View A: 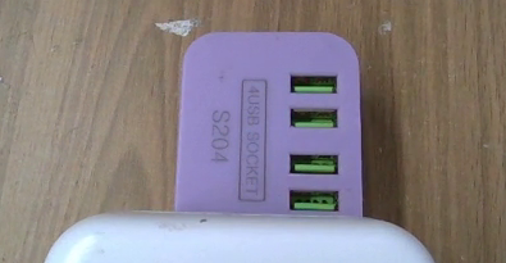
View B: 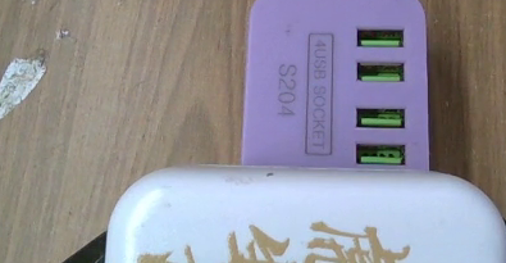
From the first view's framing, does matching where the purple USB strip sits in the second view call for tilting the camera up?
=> no
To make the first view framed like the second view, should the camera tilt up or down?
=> down
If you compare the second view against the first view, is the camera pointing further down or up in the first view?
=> up
